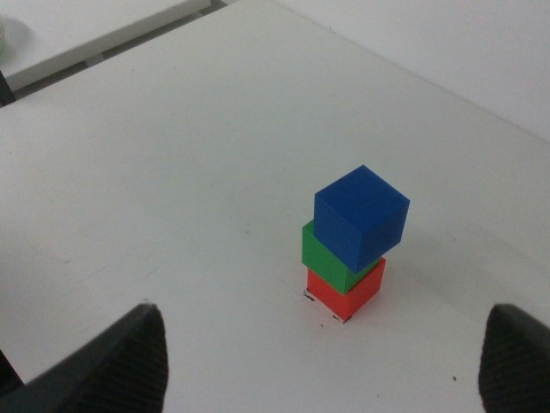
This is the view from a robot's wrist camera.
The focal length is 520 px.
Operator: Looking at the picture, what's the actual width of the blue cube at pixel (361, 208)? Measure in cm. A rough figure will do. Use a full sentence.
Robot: The estimated width of the blue cube at pixel (361, 208) is 7 centimeters.
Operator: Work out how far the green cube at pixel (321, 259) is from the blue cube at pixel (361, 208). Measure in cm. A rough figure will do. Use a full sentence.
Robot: The blue cube at pixel (361, 208) lies at a distance from the green cube at pixel (321, 259) of about 8 centimeters.
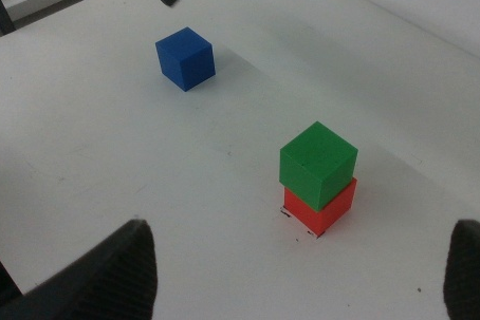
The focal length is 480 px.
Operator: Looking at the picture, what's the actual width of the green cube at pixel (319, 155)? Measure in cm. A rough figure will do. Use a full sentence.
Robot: The estimated width of the green cube at pixel (319, 155) is 7 centimeters.
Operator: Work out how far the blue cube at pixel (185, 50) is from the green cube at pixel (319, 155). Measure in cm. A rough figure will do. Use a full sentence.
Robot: The green cube at pixel (319, 155) lies at a distance from the blue cube at pixel (185, 50) of about 25 centimeters.
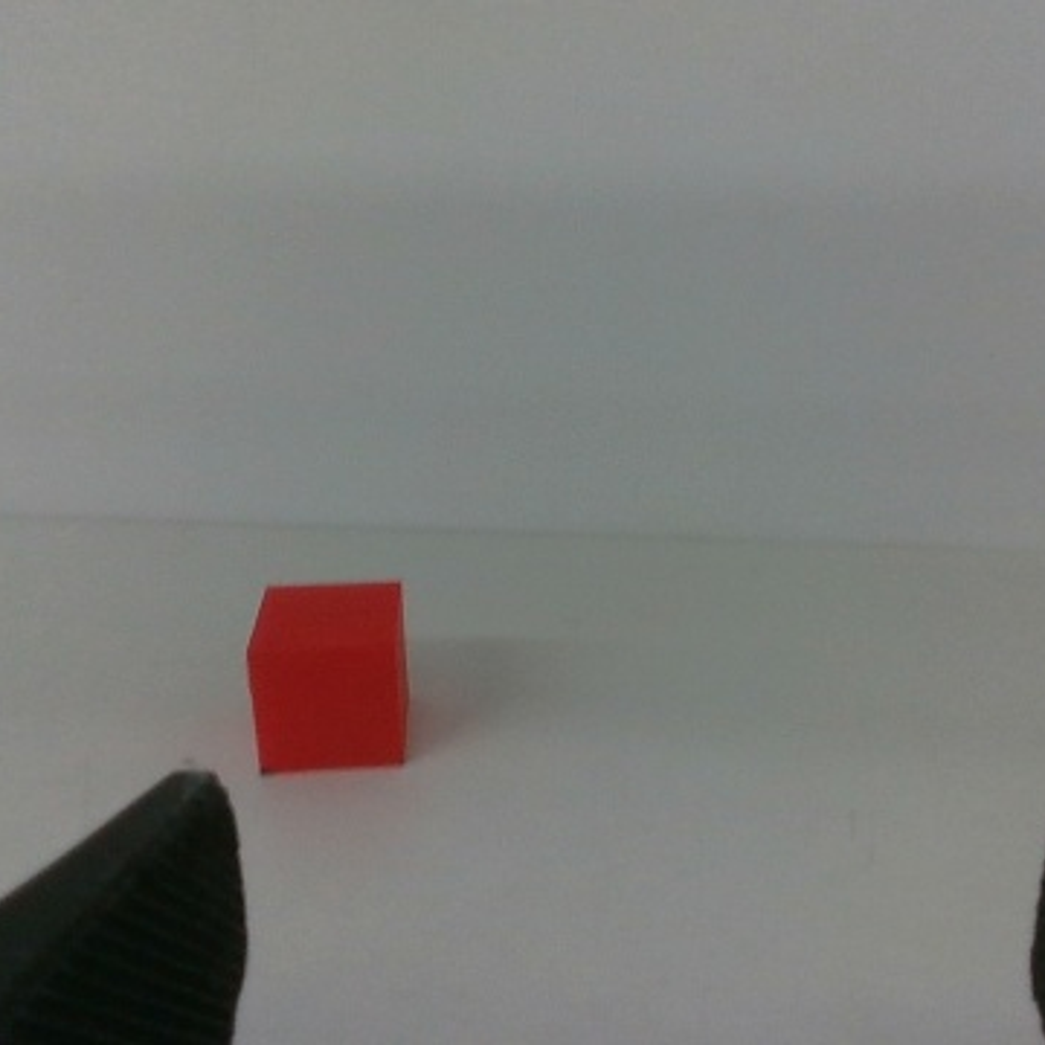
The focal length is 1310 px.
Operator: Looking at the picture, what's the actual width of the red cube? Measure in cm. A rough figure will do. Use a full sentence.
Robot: The estimated width of the red cube is 5 centimeters.
